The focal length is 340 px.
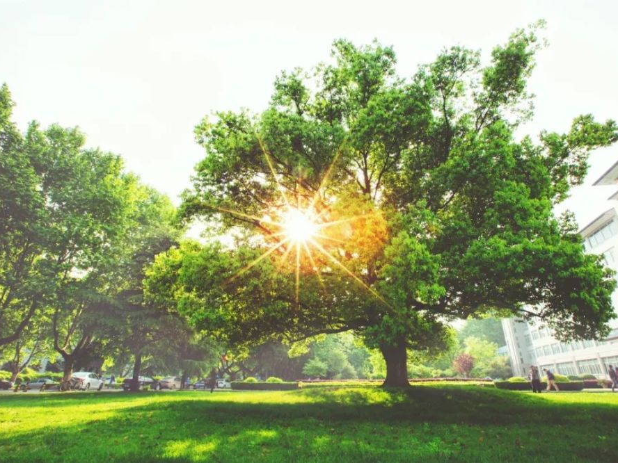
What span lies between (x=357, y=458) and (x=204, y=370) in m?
35.4

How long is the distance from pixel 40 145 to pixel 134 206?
789 centimetres

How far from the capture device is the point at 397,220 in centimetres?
1295

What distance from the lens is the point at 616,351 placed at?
45846 millimetres

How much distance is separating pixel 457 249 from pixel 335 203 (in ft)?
16.1

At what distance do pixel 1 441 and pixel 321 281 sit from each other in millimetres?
9911

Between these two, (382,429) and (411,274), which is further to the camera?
(411,274)

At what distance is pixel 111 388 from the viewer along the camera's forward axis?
4569 cm

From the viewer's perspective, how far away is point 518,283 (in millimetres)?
12005

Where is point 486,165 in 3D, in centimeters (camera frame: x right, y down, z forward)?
(656, -242, 1214)

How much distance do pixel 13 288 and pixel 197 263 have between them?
21.8 m

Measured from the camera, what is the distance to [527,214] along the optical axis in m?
11.4

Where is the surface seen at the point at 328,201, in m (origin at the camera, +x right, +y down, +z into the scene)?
(0.96, -1.48, 16.43)

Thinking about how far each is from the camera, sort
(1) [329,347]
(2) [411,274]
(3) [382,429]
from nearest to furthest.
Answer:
(3) [382,429], (2) [411,274], (1) [329,347]

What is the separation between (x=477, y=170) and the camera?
40.5 feet

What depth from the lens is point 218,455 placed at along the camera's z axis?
6799 mm

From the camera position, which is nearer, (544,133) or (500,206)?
(500,206)

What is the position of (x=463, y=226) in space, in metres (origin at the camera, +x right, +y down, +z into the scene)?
(5.76, -0.20, 12.34)

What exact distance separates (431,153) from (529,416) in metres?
10.8

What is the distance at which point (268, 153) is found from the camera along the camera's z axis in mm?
14684

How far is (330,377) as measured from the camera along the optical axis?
69.6m

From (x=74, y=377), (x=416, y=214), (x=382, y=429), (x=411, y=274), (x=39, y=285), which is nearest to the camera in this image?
(x=382, y=429)

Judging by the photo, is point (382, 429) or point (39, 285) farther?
point (39, 285)
